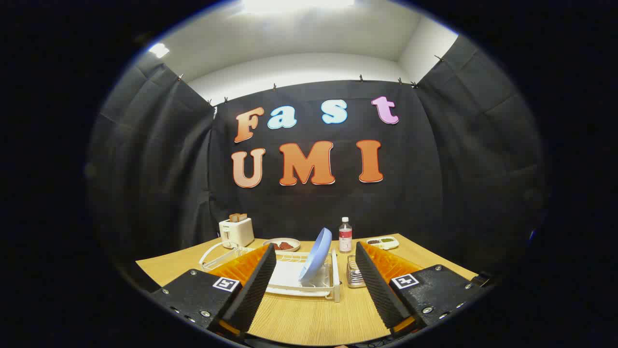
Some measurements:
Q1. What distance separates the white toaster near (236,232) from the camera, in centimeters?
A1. 62.4 cm

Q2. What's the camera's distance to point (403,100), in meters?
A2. 0.942 m

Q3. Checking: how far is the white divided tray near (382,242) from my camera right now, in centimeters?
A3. 62.6 cm

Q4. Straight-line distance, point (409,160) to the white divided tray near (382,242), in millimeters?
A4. 614 mm

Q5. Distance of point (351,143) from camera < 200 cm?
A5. Yep

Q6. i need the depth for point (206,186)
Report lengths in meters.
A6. 1.005 m

